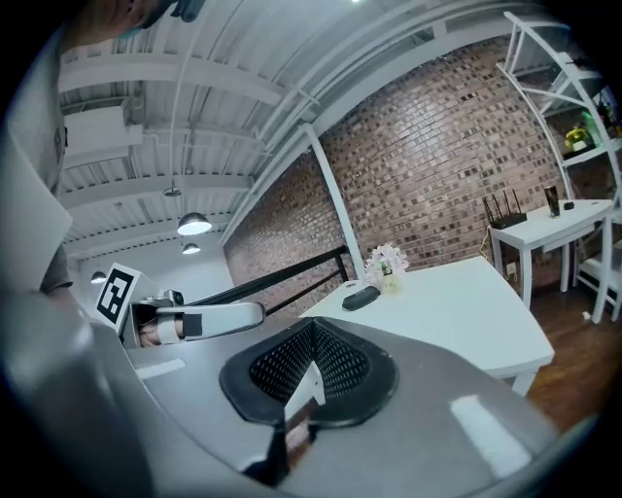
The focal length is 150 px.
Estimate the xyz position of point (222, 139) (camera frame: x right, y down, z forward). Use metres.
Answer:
(-1.309, -1.545, 1.652)

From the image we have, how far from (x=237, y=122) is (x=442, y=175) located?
240.0cm

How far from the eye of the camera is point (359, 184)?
1.411m

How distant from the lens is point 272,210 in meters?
2.524

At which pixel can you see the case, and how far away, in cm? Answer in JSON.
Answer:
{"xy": [362, 298], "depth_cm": 54.0}

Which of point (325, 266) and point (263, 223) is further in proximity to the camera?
point (263, 223)

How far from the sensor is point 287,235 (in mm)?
2366

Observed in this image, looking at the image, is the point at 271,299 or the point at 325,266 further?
the point at 271,299

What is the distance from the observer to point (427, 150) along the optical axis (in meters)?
0.911

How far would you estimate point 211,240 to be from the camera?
4984 millimetres

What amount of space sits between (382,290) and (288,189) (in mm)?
2004

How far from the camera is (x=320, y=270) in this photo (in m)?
2.014

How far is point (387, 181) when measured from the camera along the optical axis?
1217 mm

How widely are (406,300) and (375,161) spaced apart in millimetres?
1304

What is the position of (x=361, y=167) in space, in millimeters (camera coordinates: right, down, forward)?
(497, -801, 1358)

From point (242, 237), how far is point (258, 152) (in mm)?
2440

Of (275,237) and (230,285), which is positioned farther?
(230,285)

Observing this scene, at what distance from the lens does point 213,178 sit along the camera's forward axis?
2.286 m
